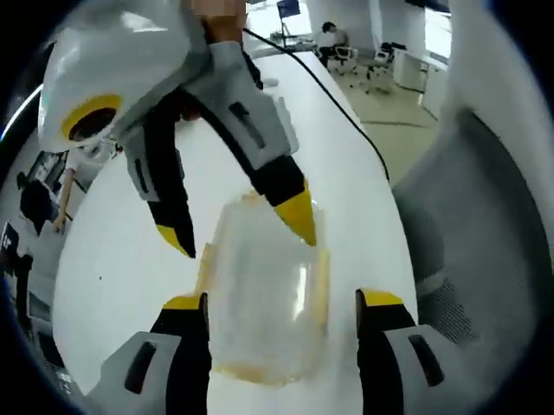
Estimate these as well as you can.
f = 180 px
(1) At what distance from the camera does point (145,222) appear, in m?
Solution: Close to 0.306m.
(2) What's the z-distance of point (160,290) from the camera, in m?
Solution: Approximately 0.220m.
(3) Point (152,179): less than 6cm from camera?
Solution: No
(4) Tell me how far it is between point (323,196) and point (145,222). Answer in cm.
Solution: I'd say 35.1cm.
